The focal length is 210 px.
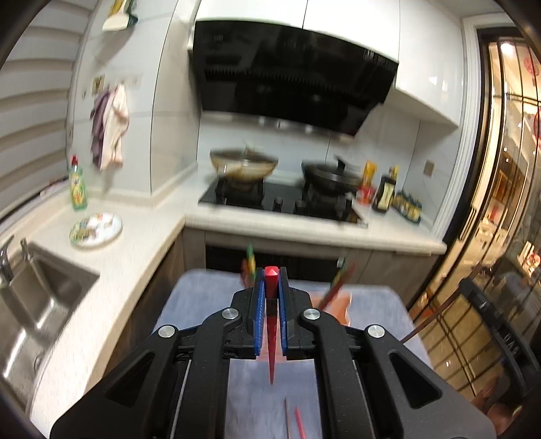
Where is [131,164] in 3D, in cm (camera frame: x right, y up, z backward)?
(-51.9, 20.2, -63.0)

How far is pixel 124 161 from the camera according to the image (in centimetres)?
62.2

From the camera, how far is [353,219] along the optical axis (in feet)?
3.021

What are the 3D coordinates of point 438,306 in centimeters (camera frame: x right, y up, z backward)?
(104.0, -54.4, -89.2)

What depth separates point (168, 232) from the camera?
598 millimetres

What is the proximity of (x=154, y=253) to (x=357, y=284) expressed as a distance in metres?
0.890

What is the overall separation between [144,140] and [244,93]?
0.573 metres

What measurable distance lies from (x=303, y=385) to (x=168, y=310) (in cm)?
35.1

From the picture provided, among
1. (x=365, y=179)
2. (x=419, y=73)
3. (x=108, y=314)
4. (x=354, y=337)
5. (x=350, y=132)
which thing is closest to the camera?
(x=354, y=337)

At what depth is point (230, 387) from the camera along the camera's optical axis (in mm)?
293

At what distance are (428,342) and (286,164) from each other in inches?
61.18

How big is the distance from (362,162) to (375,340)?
4.490 ft

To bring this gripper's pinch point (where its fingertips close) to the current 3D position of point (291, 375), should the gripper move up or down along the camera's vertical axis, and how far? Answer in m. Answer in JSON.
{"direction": "down", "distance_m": 0.281}

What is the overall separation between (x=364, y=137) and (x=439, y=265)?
0.932m

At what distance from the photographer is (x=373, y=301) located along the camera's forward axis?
544 mm

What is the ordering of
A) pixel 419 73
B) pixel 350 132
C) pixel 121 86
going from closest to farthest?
pixel 121 86, pixel 419 73, pixel 350 132

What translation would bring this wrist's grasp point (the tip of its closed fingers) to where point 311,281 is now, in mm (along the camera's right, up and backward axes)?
(184, -246, -769)

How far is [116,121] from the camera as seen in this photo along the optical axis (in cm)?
52.1

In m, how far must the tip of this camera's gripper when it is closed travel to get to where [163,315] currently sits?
0.426

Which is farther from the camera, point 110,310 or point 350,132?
point 350,132

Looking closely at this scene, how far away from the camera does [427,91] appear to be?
65.1 cm

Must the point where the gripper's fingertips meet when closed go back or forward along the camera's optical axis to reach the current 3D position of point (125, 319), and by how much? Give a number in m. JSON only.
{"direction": "forward", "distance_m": 0.197}

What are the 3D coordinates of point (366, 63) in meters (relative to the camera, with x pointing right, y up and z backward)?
(0.402, 0.663, -0.630)

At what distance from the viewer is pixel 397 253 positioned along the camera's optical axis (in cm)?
84.8

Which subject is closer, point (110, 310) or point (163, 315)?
point (110, 310)

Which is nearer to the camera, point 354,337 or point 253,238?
point 354,337

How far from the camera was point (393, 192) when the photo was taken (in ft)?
3.536
